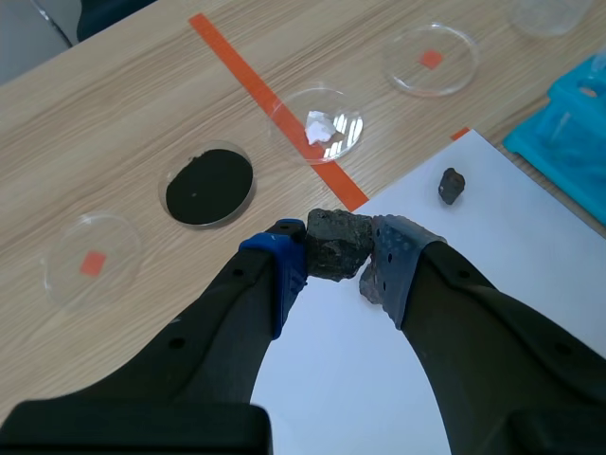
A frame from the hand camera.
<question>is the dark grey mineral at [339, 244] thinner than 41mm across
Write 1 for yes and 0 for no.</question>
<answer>1</answer>
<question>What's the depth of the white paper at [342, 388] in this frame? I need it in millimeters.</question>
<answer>263mm</answer>
